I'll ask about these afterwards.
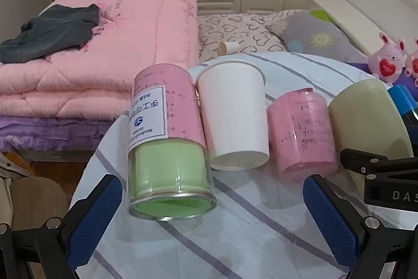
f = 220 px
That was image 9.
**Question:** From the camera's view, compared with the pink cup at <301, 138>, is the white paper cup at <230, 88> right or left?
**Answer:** left

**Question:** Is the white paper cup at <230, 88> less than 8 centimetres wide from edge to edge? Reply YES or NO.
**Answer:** YES

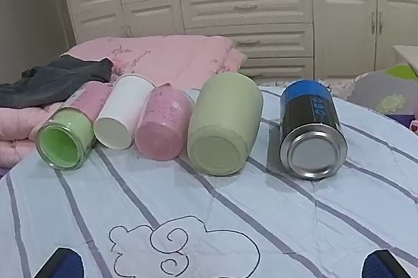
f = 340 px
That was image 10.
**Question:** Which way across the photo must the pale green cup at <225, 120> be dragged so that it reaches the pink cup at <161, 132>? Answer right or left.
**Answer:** left

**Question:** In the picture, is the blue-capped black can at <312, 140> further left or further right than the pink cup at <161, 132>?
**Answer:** right

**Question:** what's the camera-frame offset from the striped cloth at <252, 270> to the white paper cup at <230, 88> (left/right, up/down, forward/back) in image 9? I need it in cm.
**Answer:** left 1.7, then up 15.0, then forward 4.6

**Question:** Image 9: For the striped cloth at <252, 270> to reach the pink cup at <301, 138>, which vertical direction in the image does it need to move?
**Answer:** up

